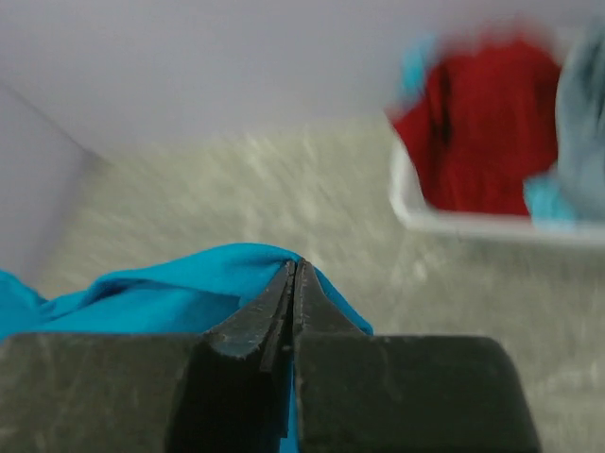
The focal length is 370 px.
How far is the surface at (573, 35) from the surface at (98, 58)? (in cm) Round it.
It comes to 70 centimetres.
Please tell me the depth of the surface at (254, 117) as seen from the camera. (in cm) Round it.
It's about 68 centimetres away.
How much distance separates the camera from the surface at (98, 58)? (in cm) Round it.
Maybe 62 centimetres.
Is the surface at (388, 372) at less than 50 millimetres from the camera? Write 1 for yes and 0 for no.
1
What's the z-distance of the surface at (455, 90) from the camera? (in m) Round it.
It's roughly 0.46 metres from the lens.
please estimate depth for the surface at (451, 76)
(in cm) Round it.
Close to 46 centimetres.
